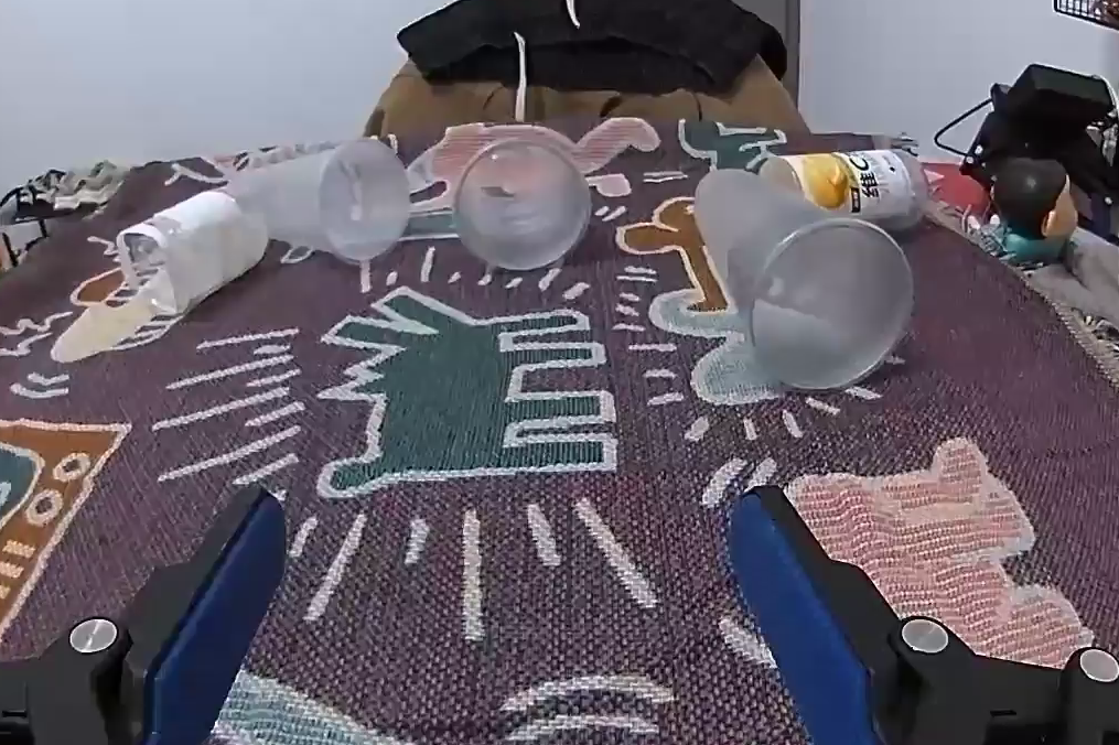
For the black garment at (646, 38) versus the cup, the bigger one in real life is the black garment.
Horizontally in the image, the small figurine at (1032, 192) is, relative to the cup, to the right.
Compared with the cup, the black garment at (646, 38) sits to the right in the photo.
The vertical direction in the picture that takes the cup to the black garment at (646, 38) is up.
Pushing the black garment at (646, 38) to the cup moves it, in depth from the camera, closer
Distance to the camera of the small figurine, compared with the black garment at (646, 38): closer.
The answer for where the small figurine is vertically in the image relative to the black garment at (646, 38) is down.
